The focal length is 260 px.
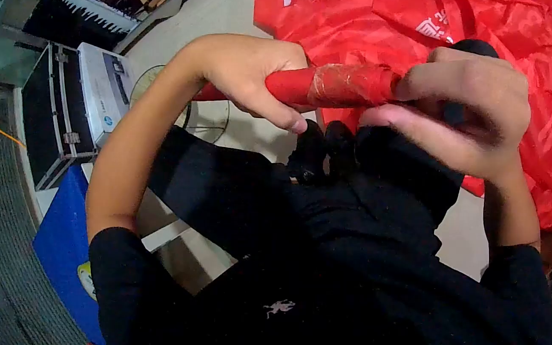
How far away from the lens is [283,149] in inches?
40.66

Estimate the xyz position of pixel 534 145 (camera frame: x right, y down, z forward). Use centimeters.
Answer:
(87.4, -5.1, 56.6)

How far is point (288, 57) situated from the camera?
0.648 ft

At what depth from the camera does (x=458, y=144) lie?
4.89 inches

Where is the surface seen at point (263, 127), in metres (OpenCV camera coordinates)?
(-0.046, -0.161, 0.946)

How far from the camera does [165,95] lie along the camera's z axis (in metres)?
0.22

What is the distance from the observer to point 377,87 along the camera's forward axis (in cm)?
12.3

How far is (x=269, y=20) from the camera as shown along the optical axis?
94.7 centimetres

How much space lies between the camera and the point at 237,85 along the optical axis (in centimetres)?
19.0

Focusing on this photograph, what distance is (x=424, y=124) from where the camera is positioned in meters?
0.12

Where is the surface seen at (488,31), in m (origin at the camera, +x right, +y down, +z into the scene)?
(0.665, -0.431, 0.532)

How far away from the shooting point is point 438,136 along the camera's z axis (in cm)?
12.6
